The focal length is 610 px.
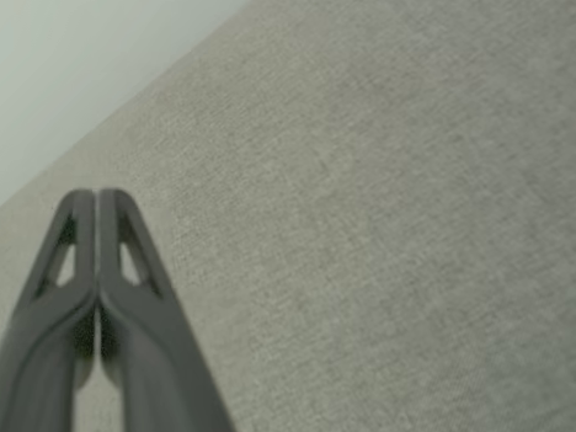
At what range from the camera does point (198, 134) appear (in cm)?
35.2

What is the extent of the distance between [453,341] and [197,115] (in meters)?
0.215

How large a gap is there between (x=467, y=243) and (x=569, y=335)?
4.1cm

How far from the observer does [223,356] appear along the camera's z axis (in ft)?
0.795

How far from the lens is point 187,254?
0.947ft

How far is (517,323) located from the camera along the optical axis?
0.200 metres

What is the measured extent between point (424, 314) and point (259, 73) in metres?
0.192

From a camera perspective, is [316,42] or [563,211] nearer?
[563,211]

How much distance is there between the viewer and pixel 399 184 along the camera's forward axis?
9.80 inches

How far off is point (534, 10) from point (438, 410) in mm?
163

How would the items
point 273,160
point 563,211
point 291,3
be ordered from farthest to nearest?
point 291,3 → point 273,160 → point 563,211

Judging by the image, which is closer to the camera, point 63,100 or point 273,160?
point 273,160

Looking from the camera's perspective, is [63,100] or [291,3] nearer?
[291,3]

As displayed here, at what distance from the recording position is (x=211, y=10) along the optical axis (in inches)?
24.58

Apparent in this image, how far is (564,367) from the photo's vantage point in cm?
18.8

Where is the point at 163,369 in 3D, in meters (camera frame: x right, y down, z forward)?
(-0.014, 0.017, 0.068)

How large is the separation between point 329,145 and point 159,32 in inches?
16.05

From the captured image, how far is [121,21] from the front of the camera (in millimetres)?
606

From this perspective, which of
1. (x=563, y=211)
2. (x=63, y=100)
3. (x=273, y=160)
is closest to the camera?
(x=563, y=211)

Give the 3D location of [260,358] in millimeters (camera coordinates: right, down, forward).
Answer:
(-11, 52, 233)

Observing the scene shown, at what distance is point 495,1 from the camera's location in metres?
0.284

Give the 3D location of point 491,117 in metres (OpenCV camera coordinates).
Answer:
(0.070, -0.037, 0.247)
